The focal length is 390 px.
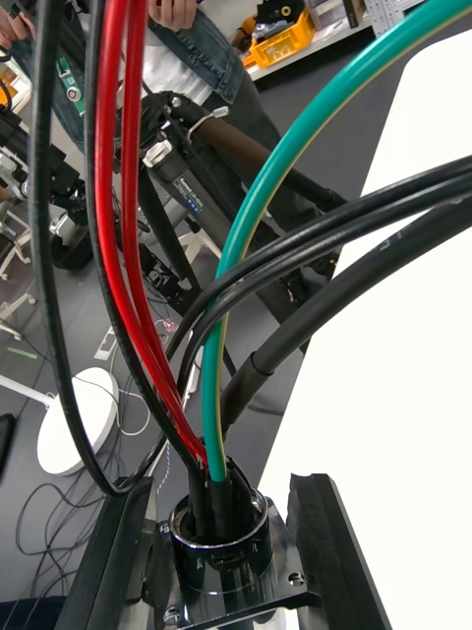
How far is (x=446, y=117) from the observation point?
593 mm

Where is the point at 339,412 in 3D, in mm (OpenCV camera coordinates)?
(122, 114, 441)

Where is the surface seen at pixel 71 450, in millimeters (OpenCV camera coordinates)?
(-722, 613, 1717)

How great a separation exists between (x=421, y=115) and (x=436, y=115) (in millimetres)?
27

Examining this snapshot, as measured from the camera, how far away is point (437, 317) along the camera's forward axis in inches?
17.09

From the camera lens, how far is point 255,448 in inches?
56.10

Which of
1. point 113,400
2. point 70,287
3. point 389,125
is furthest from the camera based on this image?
point 70,287

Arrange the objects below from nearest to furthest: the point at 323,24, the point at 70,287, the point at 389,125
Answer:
1. the point at 389,125
2. the point at 323,24
3. the point at 70,287

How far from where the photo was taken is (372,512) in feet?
1.208

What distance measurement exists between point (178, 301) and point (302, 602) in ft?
2.273

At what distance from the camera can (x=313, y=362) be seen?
0.497m

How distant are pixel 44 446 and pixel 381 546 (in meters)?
1.874

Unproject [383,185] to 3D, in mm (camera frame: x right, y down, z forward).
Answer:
(234, -198, 595)

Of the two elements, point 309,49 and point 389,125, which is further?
point 309,49

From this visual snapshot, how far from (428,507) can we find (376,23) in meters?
2.592

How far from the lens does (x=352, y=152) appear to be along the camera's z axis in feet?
6.077

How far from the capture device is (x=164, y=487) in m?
1.547

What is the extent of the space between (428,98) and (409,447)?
58.1 cm

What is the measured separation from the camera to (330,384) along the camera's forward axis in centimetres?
46.7

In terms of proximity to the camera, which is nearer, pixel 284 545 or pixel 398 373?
pixel 284 545

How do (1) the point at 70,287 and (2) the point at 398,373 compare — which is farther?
(1) the point at 70,287

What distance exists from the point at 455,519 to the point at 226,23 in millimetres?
3152

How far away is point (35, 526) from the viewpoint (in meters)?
1.644
